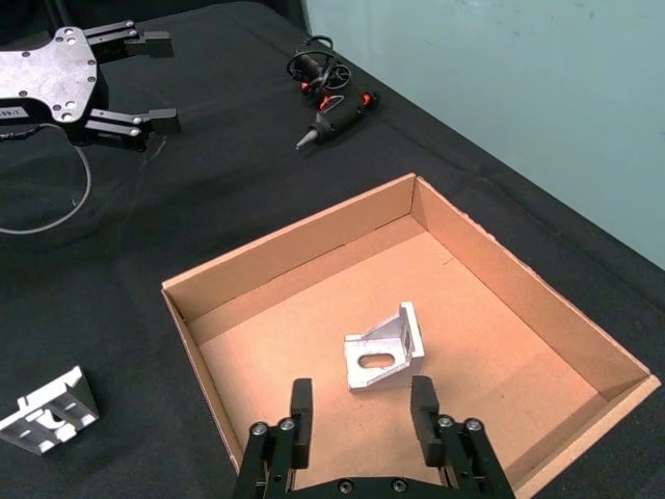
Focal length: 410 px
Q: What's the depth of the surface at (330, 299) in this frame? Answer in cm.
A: 29.3 centimeters.
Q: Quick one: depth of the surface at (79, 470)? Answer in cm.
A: 22.1 centimeters.
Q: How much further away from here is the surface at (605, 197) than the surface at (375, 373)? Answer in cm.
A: 35.7 centimeters.
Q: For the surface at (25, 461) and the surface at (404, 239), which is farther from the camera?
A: The surface at (404, 239).
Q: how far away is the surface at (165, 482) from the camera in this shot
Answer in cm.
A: 21.6 centimeters.
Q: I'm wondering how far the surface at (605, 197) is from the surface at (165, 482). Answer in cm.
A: 66.3 centimeters.
